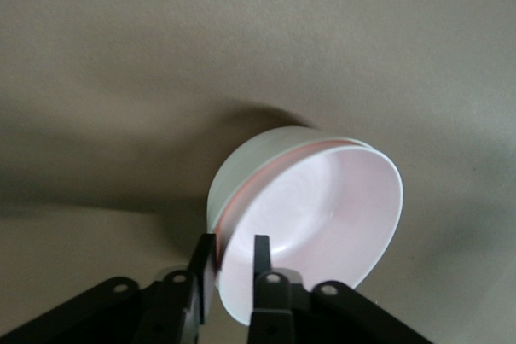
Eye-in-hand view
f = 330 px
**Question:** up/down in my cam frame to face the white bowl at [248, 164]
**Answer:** Up

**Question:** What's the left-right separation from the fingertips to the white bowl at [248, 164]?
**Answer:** Right: 0.7 centimetres

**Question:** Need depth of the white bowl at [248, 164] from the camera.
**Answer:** 16.8 centimetres

